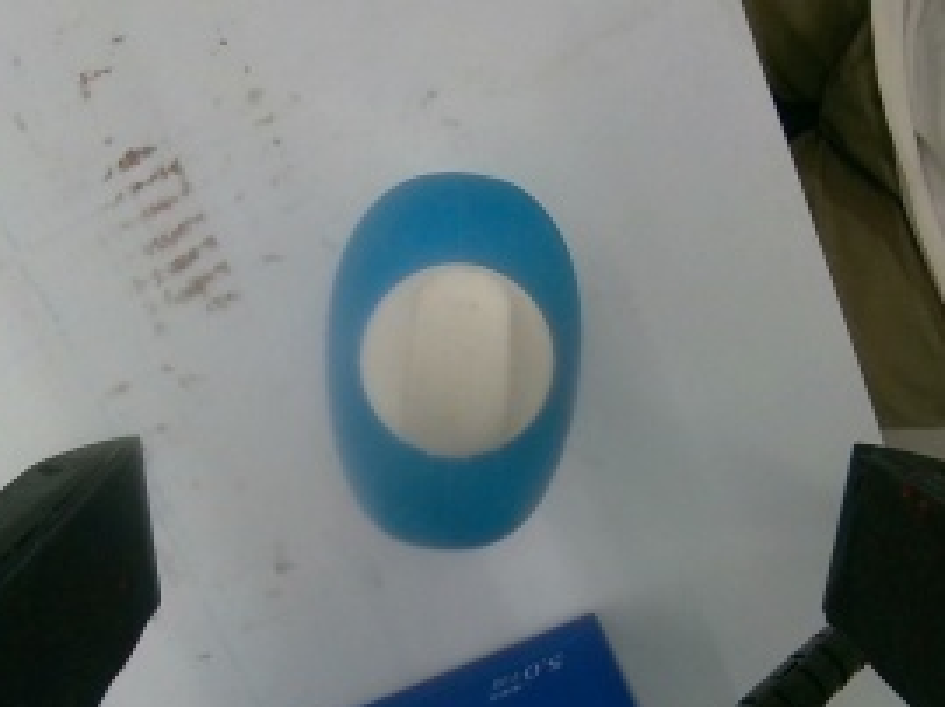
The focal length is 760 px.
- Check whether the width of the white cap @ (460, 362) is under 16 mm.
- no
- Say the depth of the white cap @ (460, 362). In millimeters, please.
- 124 mm
